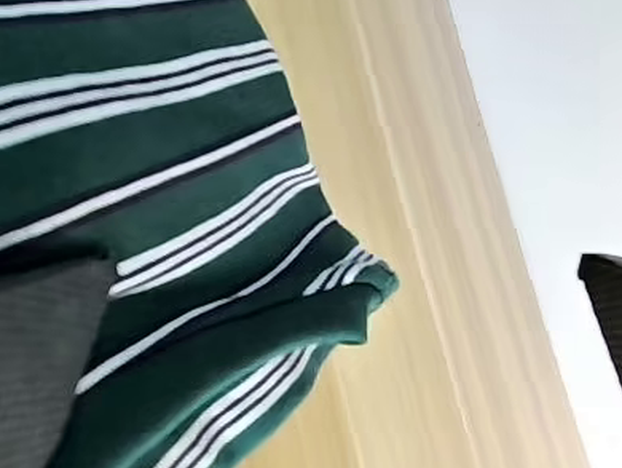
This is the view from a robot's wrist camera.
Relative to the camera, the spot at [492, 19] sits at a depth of 56 centimeters.
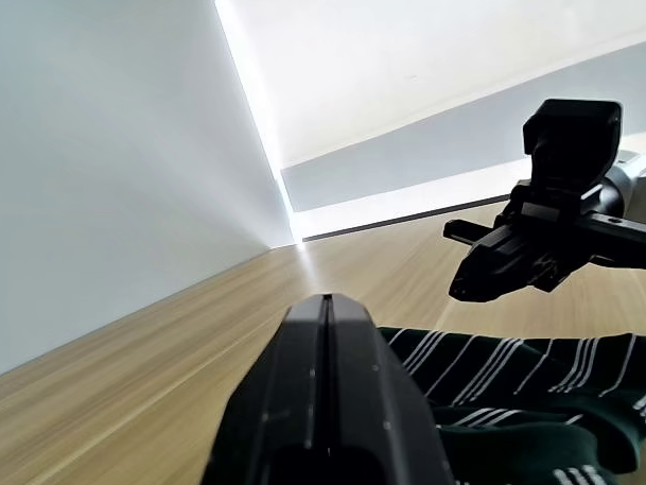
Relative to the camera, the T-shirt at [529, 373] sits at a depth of 20 centimeters.
